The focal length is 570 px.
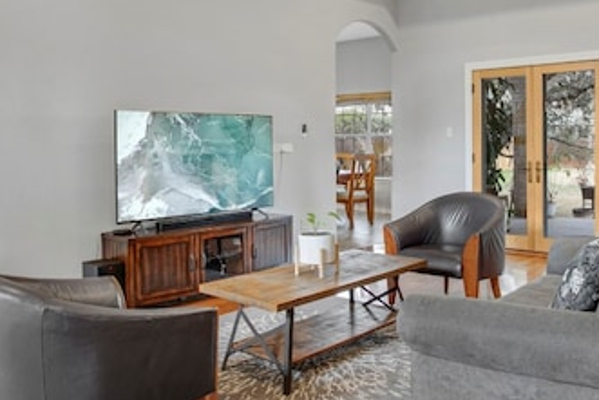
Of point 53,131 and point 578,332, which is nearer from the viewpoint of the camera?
point 578,332

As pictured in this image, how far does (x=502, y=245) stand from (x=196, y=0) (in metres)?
3.19

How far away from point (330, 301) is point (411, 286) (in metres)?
0.81

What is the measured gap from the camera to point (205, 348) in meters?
2.30

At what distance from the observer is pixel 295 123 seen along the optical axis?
573 centimetres

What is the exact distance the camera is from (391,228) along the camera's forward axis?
4.19m

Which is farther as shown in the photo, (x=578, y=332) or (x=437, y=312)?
(x=437, y=312)

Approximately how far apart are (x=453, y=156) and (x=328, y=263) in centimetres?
352

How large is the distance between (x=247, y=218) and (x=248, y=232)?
228 millimetres

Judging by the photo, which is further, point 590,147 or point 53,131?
point 590,147

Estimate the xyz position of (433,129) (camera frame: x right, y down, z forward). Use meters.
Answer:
(1.57, -0.82, 6.50)

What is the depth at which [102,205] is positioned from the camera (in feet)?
14.9

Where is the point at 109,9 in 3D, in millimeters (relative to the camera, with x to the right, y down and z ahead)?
(-1379, -1425, 4447)

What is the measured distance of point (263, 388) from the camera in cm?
298

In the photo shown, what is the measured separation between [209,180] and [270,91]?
1.22 meters

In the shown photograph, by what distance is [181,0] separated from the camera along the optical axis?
4808 millimetres

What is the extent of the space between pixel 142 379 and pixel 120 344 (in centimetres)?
16

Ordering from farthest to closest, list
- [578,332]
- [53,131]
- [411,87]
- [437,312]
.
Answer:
1. [411,87]
2. [53,131]
3. [437,312]
4. [578,332]

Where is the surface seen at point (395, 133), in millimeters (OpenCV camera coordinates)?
(1184, -820, 6875)

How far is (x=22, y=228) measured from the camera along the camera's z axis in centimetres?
422

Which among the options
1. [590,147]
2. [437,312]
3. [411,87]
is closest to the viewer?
[437,312]

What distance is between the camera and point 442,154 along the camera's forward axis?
6421mm

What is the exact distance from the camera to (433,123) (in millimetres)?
6495
